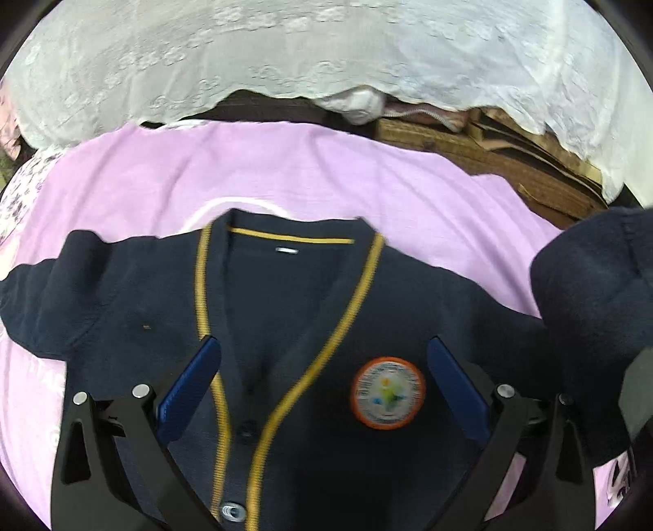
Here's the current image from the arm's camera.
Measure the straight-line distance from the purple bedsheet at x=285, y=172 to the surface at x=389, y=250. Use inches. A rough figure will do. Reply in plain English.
Best guess: 5 inches.
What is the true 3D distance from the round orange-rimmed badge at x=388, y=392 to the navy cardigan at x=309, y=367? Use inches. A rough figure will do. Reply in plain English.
Estimated: 2 inches.
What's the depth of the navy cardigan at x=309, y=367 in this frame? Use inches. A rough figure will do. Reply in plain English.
That's 6 inches.
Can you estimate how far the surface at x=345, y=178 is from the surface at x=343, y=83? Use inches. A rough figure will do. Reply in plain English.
The distance is about 9 inches.
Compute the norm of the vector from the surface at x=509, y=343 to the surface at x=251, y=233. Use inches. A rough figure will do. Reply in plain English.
It's about 10 inches.
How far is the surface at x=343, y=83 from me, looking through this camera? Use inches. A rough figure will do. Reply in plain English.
The surface at x=343, y=83 sits about 13 inches away.
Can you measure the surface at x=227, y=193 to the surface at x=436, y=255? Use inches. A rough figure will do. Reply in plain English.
Straight line: 8 inches.
